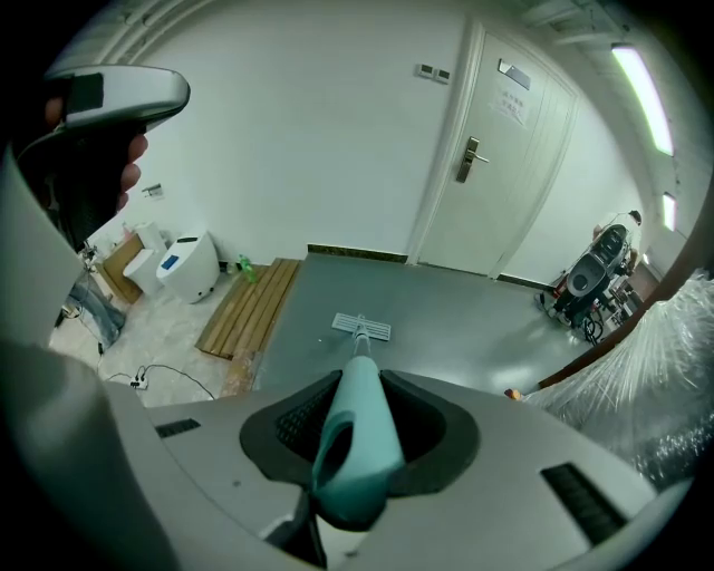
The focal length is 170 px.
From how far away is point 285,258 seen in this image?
5.931 ft

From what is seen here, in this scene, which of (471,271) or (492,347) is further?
(471,271)

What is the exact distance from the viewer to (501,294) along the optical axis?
167.4cm

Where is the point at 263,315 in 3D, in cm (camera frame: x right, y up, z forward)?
(-78.5, -23.4, 127.8)

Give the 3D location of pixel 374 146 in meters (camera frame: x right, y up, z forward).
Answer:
(0.116, 1.061, 1.058)

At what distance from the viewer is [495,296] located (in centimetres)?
164.1

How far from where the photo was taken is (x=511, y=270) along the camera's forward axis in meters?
1.77

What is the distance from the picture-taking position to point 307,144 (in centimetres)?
104.2

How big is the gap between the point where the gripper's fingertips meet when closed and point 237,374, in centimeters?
111.8

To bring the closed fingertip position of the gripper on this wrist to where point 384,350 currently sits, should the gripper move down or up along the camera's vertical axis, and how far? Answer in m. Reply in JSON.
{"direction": "down", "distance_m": 0.376}

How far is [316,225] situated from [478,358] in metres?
1.81

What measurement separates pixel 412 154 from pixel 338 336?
1470 mm

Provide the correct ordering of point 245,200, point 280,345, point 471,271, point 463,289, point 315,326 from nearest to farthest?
point 280,345, point 315,326, point 245,200, point 463,289, point 471,271

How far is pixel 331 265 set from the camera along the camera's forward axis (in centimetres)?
161.7

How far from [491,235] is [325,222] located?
174.0 cm

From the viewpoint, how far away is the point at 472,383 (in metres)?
0.96

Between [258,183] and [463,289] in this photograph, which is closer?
[258,183]

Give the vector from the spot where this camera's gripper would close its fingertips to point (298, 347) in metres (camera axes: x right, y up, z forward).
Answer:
(-0.382, -0.337, 0.910)

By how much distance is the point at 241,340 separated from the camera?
43.22 inches

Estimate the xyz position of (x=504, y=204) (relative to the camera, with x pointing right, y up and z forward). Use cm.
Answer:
(142.3, 80.3, 124.5)

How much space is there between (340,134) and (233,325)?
1758 millimetres

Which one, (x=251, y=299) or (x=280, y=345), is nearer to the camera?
(x=280, y=345)

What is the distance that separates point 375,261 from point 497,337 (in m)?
1.39

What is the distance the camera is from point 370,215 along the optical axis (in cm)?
146.0

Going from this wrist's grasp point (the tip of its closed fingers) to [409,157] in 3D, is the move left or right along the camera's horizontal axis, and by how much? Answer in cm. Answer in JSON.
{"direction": "right", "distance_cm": 40.4}

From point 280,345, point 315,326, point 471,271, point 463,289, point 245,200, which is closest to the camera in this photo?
point 280,345

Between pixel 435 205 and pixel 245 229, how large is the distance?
74.74 inches
